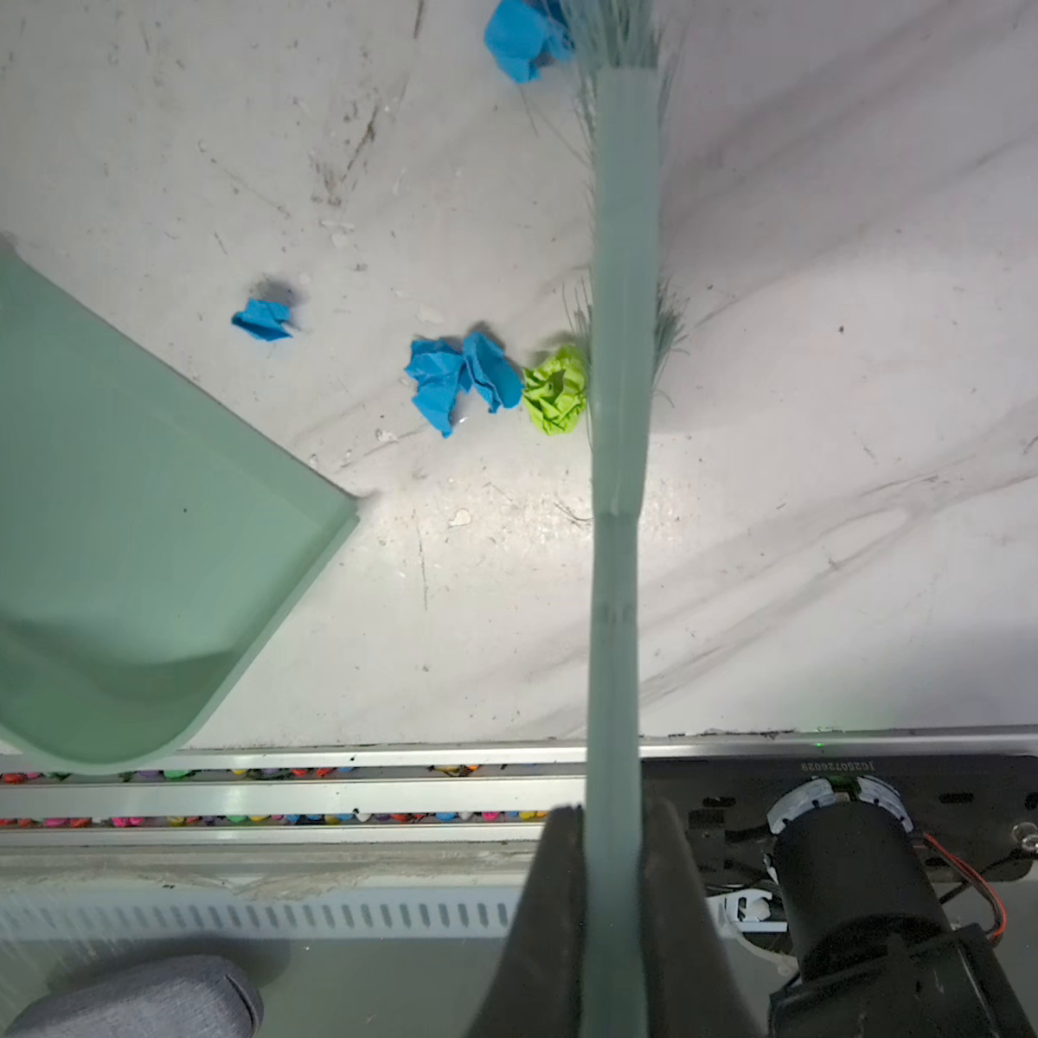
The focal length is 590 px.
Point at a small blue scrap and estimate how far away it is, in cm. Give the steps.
Location: (451, 365)
Opposite edges: (414, 396), (504, 355)
Size in pixels = sqrt((504 - 414)**2 + (396 - 355)**2) = 99 px
Actual size ~ 3.5 cm
Distance = focal length * actual size / size in pixels = 590 * 3.5 / 99 = 20.9 cm
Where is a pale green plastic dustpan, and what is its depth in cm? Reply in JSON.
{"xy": [59, 542], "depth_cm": 24.0}
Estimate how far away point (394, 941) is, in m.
0.333
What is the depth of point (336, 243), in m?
0.198
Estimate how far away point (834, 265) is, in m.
0.197
